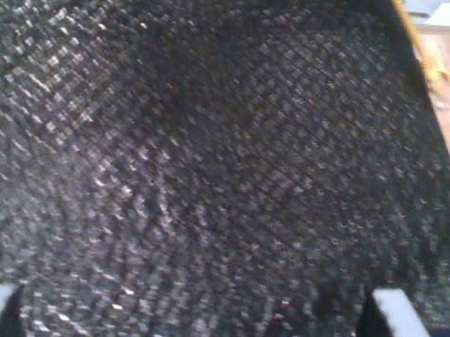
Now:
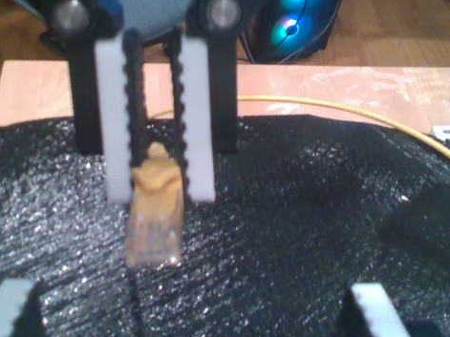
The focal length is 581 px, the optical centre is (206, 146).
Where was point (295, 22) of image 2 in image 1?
out of view
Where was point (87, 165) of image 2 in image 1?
out of view
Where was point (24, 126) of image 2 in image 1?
out of view
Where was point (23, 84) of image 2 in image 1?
out of view
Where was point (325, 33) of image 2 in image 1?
out of view
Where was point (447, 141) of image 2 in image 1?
out of view
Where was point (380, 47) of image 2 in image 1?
out of view
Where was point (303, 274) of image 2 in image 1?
out of view
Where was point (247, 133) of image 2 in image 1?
out of view
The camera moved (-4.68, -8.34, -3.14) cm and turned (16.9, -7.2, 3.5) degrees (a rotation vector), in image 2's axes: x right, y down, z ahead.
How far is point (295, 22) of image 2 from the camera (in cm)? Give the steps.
Match in image 1: out of view, so can't triangulate
Estimated depth ≈ 180.8 cm
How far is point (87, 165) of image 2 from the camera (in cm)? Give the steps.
Match in image 1: out of view, so can't triangulate
Estimated depth ≈ 46.8 cm
